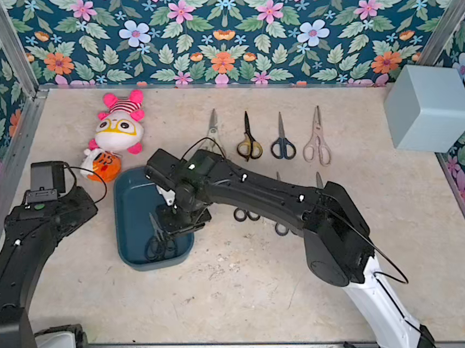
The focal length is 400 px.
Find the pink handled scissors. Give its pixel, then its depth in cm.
(317, 148), 108.6 cm
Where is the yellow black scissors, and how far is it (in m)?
(250, 148), 1.074 m
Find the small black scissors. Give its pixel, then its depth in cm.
(283, 147), 108.1 cm
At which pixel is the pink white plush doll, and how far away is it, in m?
(118, 130), 1.031 m
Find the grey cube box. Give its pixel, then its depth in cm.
(428, 109), 96.9 cm
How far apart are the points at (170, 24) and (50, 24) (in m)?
0.33
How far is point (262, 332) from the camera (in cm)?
80.0
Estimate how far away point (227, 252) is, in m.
0.91
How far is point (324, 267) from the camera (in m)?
0.56
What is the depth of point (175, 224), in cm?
79.2
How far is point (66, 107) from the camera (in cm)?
119.0
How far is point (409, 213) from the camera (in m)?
0.96
